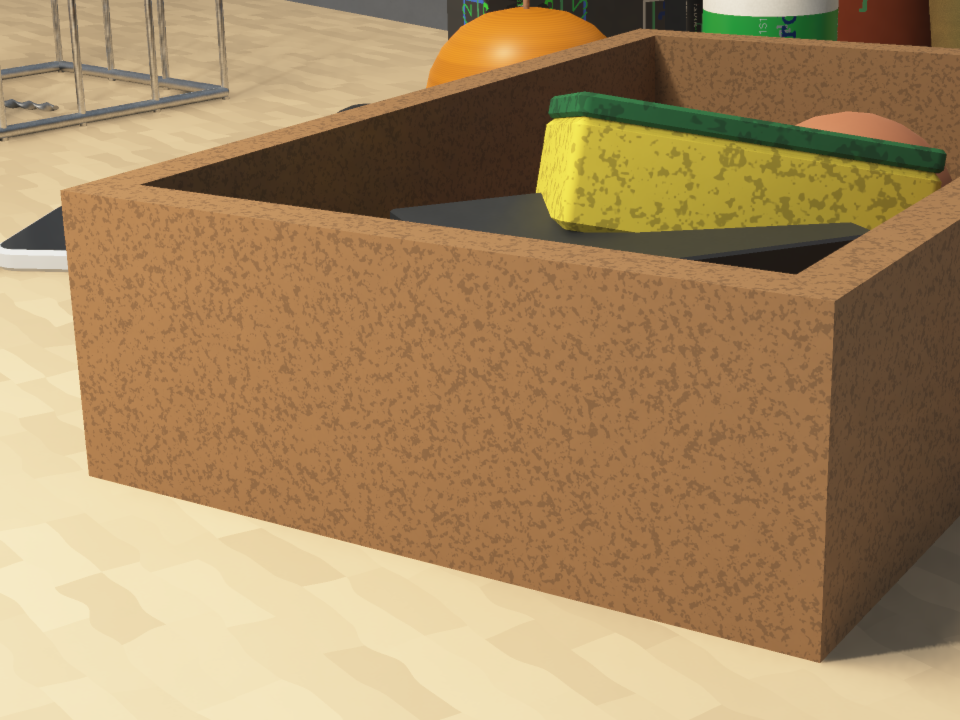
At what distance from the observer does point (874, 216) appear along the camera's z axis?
44.7 centimetres

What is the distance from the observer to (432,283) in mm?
381

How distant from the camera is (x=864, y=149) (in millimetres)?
445

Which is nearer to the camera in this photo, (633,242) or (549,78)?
(633,242)

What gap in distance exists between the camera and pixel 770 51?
0.633 meters

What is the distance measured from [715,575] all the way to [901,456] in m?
0.050

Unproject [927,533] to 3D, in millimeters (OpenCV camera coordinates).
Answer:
(101, 39, 403)

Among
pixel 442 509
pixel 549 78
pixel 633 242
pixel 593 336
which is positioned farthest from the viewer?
pixel 549 78

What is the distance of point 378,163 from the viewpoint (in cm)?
52.2

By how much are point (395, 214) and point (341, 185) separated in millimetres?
45

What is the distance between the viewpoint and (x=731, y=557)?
0.360 metres

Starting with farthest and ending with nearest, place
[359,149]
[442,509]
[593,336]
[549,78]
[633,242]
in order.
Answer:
1. [549,78]
2. [359,149]
3. [633,242]
4. [442,509]
5. [593,336]

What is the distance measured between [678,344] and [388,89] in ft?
2.191

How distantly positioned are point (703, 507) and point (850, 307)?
0.051 meters

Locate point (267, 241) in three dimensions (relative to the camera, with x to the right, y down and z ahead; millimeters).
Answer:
(-48, -27, 404)

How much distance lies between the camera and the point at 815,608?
35.2 cm

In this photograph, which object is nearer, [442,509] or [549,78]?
[442,509]

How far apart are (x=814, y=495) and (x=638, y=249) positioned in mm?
101

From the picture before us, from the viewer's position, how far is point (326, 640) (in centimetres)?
37.0

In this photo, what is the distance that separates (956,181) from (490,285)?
0.123m

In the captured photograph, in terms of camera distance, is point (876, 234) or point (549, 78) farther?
point (549, 78)

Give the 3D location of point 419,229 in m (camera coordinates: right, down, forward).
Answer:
(-0.013, -0.028, 0.390)

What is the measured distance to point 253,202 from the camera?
0.418 metres
